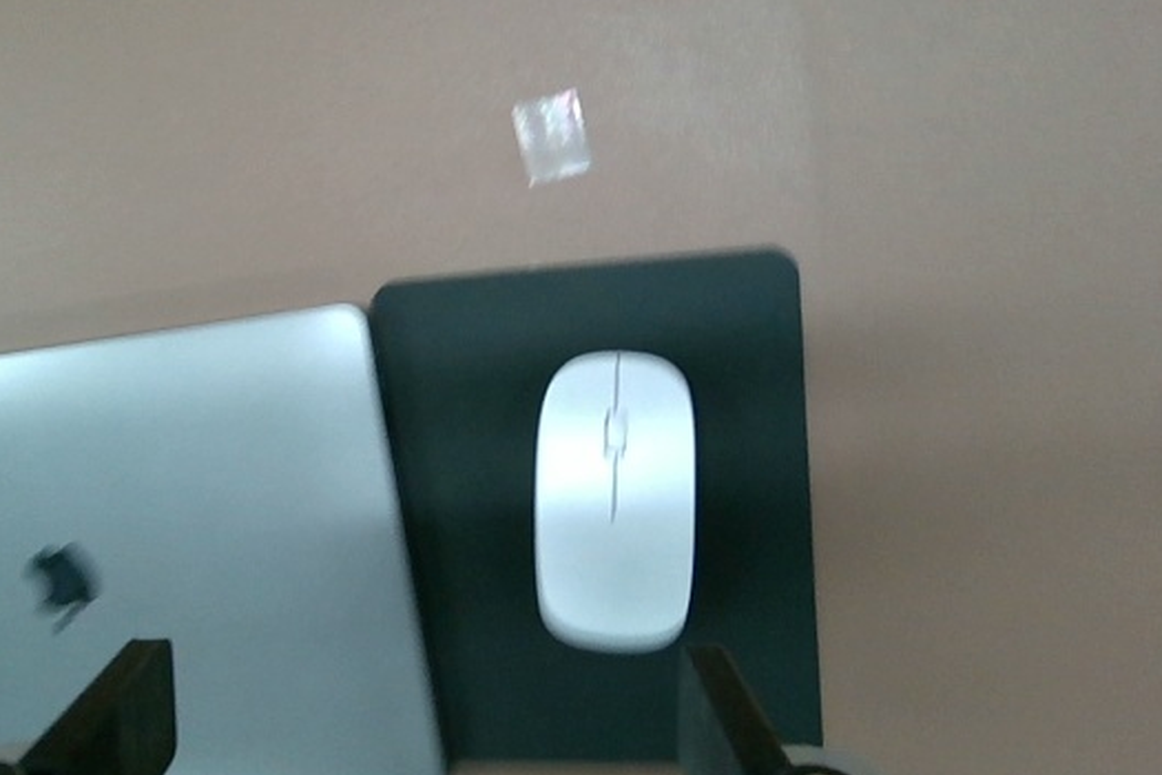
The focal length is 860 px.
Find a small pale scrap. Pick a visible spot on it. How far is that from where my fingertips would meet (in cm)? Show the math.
Where the fingertips would meet: pixel (428, 664), depth ≈ 16.4 cm
Small pale scrap: pixel (547, 138), depth ≈ 31.7 cm
Forward = object depth − fingertip depth = 31.7 − 16.4 = 15.3 cm
Right of the fingertips ≈ 3.4 cm
Down from the fingertips ≈ -13.6 cm
Straight-line distance = √(forward² + right² + down²) = √(15.3² + 3.4² + (-13.6)²) = 20.8 cm
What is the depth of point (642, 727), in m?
0.347
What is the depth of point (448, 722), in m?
0.361
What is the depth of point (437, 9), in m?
0.316
